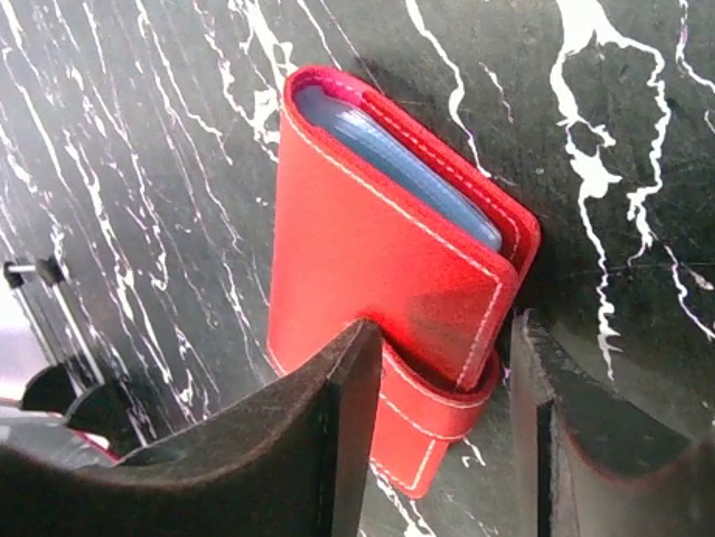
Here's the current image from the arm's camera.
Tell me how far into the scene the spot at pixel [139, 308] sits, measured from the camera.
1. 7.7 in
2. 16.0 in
2.
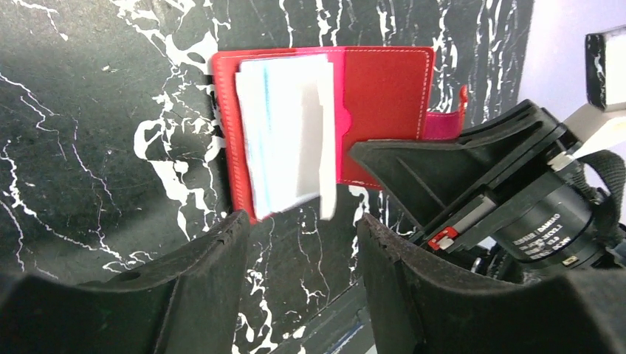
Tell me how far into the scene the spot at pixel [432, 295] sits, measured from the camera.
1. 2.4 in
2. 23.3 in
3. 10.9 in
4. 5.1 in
1.
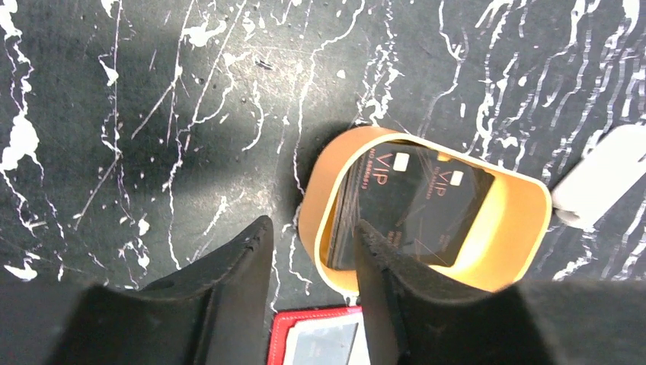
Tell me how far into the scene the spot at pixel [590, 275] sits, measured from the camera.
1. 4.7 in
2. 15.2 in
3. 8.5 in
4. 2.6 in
2.
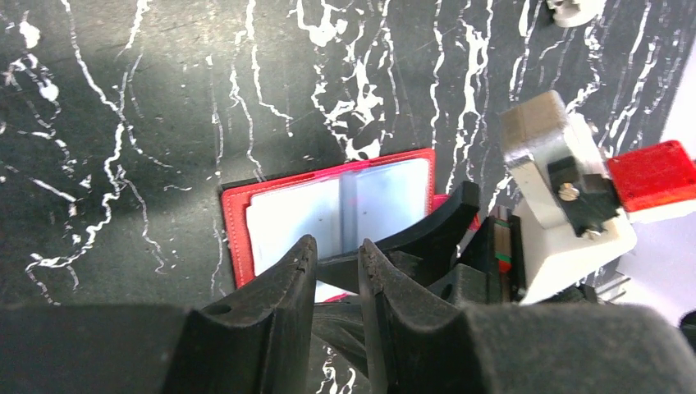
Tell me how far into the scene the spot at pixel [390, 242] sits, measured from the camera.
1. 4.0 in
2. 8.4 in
2.
